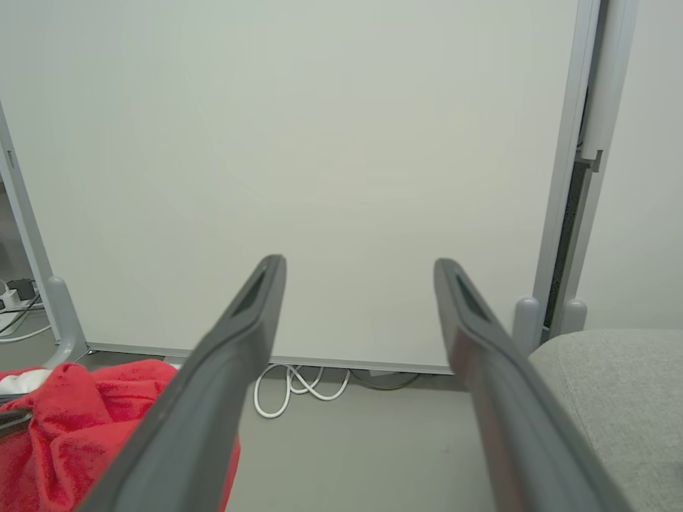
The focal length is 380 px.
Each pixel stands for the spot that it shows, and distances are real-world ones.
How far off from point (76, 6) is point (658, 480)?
92.2 centimetres

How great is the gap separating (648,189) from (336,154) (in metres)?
0.502

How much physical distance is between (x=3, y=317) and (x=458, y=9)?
1416 mm

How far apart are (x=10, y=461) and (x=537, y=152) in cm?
65.9

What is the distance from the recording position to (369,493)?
1.995 feet

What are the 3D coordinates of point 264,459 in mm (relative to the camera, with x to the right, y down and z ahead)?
(-138, 361, 678)

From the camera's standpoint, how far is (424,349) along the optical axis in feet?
2.453

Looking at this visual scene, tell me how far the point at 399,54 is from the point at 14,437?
1.915ft

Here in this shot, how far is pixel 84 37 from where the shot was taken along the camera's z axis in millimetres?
618

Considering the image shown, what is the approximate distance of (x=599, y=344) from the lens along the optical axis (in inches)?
14.82

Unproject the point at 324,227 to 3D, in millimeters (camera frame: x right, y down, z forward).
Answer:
(-30, -52, 679)

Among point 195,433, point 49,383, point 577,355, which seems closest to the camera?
point 195,433

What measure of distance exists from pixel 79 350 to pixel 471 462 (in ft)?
2.847

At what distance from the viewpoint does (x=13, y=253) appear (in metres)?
1.753

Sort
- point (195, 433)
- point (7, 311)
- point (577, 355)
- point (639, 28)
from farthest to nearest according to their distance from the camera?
point (7, 311) → point (639, 28) → point (577, 355) → point (195, 433)

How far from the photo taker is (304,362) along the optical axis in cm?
81.0

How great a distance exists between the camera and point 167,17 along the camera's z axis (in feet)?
1.915

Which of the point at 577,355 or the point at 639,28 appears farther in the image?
the point at 639,28

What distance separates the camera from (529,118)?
54.9 cm

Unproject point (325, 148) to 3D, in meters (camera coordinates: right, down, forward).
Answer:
(-0.027, -0.178, 0.622)

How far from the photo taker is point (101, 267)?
802mm

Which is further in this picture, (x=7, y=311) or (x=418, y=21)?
(x=7, y=311)
